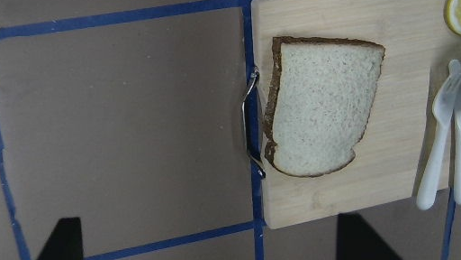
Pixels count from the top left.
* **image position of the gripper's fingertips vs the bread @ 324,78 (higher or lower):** lower
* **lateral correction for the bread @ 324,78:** right
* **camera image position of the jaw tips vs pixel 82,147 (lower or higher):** lower
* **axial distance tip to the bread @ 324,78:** 23 cm
